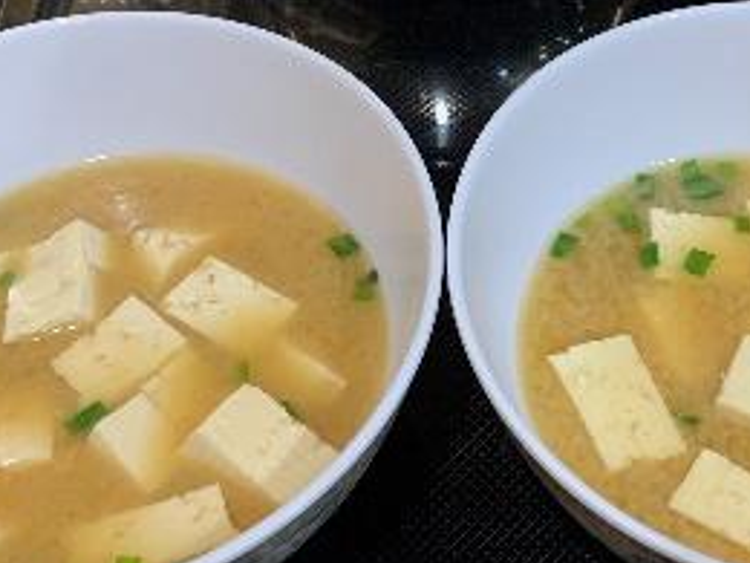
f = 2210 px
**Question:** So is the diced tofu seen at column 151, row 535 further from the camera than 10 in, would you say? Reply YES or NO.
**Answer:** YES.

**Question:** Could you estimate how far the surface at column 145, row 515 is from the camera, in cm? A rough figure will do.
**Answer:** Depth: 47 cm.

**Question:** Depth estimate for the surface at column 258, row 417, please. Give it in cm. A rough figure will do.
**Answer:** Roughly 49 cm.

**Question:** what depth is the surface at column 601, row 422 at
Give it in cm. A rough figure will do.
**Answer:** Estimated at 49 cm.

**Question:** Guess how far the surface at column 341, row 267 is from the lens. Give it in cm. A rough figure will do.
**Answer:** It's about 53 cm away.

